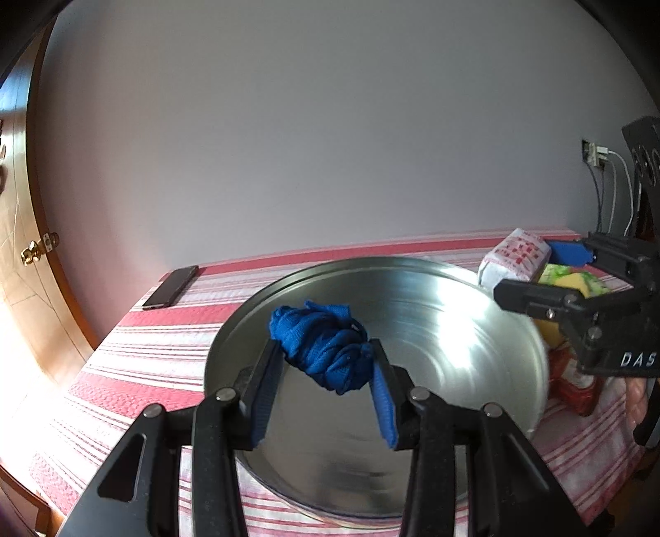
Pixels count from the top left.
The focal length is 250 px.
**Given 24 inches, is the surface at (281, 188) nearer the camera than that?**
yes

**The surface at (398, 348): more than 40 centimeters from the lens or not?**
no

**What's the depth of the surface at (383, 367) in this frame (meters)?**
approx. 0.089 meters

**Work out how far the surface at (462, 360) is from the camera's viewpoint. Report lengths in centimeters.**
approx. 19.1 centimeters

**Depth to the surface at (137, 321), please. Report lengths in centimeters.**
approx. 34.4 centimeters

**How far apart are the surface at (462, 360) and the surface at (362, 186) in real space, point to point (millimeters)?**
approx. 370 millimeters

